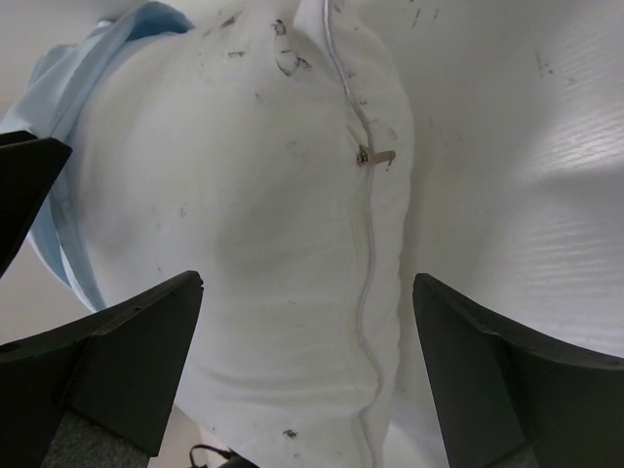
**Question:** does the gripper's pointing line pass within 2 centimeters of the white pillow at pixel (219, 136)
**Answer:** no

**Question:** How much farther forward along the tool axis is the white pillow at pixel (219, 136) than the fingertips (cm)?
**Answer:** Around 5.4 centimeters forward.

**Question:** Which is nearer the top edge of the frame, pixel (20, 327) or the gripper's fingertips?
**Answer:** The gripper's fingertips are nearer the top of the frame than pixel (20, 327).

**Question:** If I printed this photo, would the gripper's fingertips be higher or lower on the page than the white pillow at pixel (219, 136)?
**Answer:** In the photo, the gripper's fingertips appear lower than the white pillow at pixel (219, 136).

